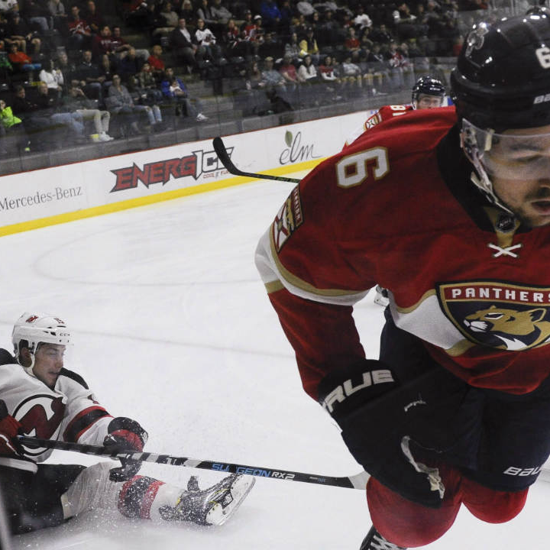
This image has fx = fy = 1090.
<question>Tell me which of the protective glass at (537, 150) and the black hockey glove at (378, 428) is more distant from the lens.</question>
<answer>The black hockey glove</answer>
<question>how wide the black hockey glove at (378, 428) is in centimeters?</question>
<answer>17 cm</answer>
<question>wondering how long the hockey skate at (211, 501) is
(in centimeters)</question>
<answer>27 cm</answer>
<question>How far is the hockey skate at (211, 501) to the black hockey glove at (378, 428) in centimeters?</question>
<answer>102 cm</answer>
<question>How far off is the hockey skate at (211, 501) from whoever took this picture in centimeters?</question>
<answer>301 cm</answer>
